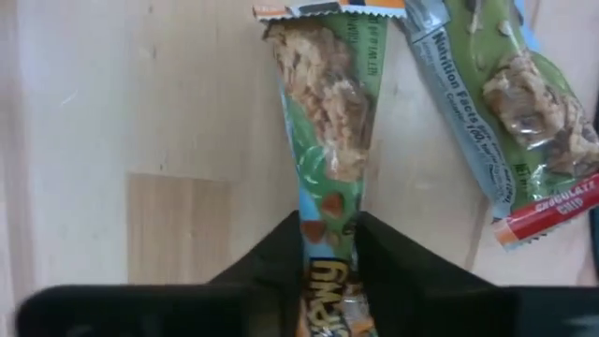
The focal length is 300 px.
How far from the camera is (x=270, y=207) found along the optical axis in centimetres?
11.2

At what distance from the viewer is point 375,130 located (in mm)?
106

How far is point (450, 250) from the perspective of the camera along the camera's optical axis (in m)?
0.12

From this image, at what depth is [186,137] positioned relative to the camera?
10.6 centimetres

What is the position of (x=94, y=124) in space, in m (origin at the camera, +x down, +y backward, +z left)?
(-0.016, -0.104, 0.071)

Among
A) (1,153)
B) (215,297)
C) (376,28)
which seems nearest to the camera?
(215,297)

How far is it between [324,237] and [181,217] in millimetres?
57

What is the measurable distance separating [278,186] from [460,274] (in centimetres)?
6.5

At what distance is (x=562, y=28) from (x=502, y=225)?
68 mm

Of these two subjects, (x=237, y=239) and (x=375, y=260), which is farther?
(x=237, y=239)

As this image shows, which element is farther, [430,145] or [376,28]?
[430,145]

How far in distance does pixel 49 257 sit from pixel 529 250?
0.606 feet

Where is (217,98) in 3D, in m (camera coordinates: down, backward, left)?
(-0.024, -0.103, 0.028)

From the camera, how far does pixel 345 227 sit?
0.09 meters

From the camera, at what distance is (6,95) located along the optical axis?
101 mm

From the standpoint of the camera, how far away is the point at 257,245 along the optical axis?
0.08m

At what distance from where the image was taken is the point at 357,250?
0.10 meters

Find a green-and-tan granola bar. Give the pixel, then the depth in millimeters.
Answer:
(322, 122), 82 millimeters
